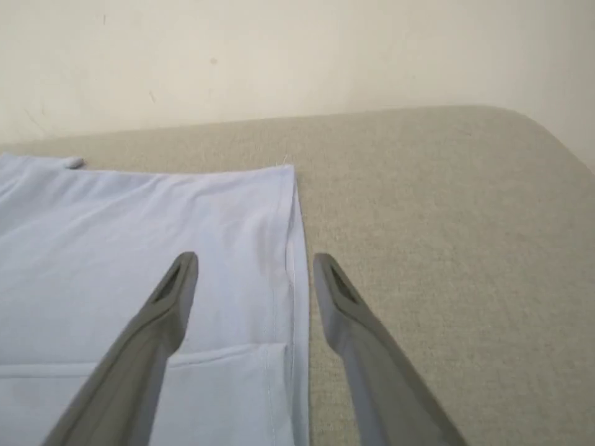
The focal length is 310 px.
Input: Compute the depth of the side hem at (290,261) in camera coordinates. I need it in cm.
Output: about 24.3 cm
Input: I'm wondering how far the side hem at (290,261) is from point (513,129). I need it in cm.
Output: about 34.0 cm
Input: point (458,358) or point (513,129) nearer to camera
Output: point (458,358)
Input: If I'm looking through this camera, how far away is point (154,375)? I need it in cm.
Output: about 6.6 cm
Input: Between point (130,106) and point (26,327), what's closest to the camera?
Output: point (26,327)
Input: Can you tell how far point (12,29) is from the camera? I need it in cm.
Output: about 41.6 cm
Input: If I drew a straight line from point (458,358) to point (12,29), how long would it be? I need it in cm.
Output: about 71.3 cm
